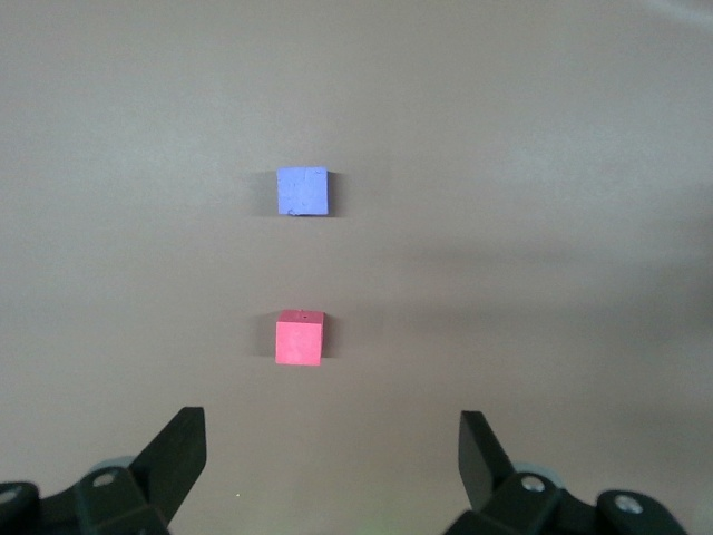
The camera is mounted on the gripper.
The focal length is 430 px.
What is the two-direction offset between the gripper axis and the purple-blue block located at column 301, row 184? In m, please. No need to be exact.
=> left 0.06 m, up 0.14 m
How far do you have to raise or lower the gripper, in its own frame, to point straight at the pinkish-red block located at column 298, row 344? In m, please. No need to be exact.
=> down 0.07 m
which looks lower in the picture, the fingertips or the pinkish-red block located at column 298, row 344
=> the fingertips
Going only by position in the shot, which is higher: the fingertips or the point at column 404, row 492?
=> the fingertips
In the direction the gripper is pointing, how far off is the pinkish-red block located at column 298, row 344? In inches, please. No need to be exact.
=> about 16 in
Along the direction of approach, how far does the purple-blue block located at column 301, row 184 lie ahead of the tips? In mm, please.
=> about 389 mm
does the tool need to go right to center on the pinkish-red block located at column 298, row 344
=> no
